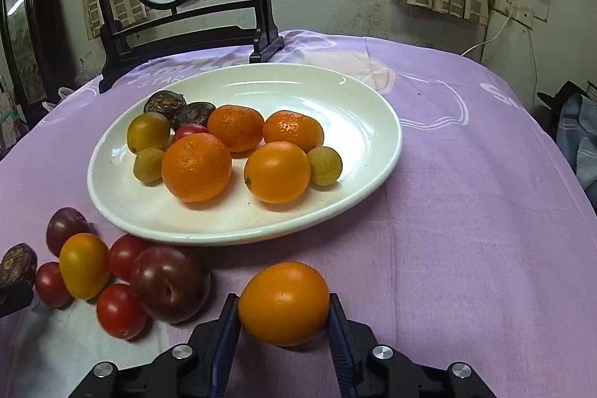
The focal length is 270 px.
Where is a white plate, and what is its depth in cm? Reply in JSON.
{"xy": [361, 126], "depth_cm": 21.7}
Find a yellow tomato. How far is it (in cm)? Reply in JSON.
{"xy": [85, 273], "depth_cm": 12.7}
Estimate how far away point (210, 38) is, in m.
0.38
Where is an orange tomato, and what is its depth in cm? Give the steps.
Position in the image: (278, 171)
Edge pixels: (243, 172), (310, 172)
Span in the image = 310 - 243 = 67 px
Real span ≈ 3.8 cm
Distance from the camera = focal length · real span / span in the image = 270 · 3.8 / 67 = 15.3 cm
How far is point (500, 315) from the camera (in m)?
0.11
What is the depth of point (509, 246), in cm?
13.9
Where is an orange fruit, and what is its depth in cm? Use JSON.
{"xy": [283, 305], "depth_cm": 9.8}
